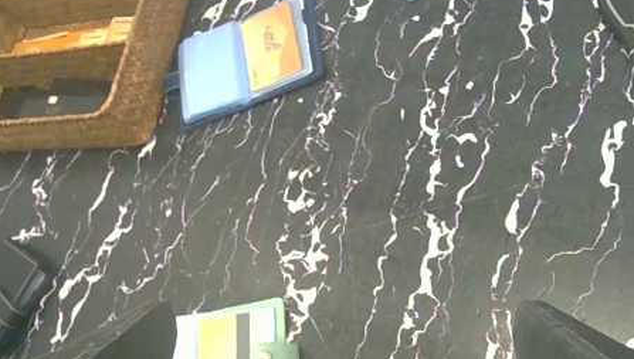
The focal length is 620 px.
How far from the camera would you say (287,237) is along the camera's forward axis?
52.2 cm

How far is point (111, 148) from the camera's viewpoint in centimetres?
65.6

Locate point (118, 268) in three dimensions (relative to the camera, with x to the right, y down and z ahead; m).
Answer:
(-0.187, 0.085, 0.588)

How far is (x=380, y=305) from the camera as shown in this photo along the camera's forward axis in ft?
1.516

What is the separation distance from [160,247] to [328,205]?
0.170 metres

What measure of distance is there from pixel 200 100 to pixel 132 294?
195 millimetres

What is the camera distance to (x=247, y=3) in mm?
655

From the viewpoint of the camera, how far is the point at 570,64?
47.6cm

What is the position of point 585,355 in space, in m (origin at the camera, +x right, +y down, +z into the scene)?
(0.046, 0.030, 0.100)

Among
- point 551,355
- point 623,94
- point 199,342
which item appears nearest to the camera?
point 551,355

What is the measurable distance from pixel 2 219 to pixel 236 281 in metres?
0.321

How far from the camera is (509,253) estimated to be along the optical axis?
1.433ft

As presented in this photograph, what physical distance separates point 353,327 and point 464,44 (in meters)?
0.253

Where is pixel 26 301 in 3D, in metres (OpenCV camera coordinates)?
(-0.283, 0.120, 0.604)

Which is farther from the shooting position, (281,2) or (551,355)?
(281,2)

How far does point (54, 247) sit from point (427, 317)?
39.9cm

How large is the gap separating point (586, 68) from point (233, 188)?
0.314m

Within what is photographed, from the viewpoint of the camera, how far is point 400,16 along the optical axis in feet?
1.854

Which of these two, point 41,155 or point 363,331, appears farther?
point 41,155

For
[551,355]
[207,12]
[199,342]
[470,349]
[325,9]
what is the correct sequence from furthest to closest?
1. [207,12]
2. [325,9]
3. [199,342]
4. [470,349]
5. [551,355]

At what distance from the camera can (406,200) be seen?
1.602 ft

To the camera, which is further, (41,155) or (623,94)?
(41,155)

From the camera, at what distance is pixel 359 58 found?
56.5 cm
